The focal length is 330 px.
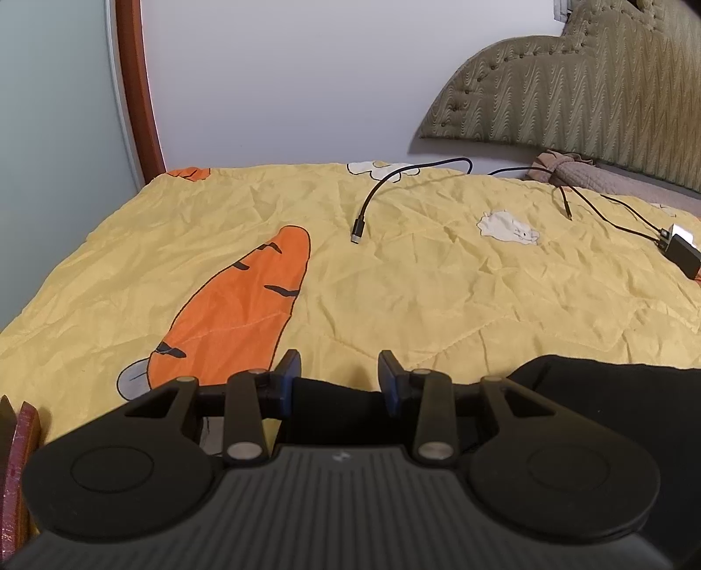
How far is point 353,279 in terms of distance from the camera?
0.267 metres

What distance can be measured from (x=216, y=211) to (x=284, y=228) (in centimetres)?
10.5

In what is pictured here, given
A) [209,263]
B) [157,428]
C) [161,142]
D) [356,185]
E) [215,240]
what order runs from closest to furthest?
[157,428] < [209,263] < [215,240] < [356,185] < [161,142]

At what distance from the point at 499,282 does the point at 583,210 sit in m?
0.263

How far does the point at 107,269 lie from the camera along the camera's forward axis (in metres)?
0.271

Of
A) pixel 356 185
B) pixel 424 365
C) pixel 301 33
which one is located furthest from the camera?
pixel 301 33

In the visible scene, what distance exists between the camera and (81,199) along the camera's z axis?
0.610 metres

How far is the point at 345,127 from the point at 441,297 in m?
0.680

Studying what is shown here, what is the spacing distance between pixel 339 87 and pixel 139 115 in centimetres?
57.1

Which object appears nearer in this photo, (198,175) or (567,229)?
(567,229)

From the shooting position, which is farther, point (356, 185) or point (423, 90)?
point (423, 90)

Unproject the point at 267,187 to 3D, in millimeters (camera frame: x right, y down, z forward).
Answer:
(-95, -118, 411)

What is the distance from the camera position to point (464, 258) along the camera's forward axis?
28.3 centimetres

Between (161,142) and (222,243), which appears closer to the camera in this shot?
(222,243)

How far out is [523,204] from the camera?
37.2 cm

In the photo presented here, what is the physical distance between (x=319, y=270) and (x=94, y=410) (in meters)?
0.210

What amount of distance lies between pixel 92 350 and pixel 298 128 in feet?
2.477

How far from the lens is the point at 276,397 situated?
0.318 ft

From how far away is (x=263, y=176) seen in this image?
443mm

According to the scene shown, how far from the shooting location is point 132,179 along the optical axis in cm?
79.3

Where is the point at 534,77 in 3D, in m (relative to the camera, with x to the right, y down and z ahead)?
(0.494, -0.507, 0.603)

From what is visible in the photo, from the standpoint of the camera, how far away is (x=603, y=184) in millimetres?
555

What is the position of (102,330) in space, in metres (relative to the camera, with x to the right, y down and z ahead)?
(-0.192, 0.042, 0.211)
